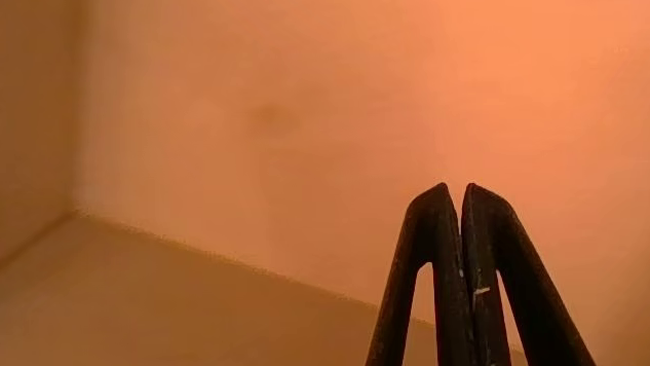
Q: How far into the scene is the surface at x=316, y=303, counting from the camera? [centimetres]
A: 34.1
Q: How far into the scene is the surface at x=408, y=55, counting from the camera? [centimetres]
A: 29.3
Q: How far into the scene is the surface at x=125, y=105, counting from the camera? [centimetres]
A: 33.2
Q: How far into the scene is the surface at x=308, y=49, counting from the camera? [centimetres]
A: 30.3
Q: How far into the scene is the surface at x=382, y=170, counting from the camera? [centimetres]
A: 31.8
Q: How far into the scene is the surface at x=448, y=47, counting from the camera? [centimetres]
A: 28.7
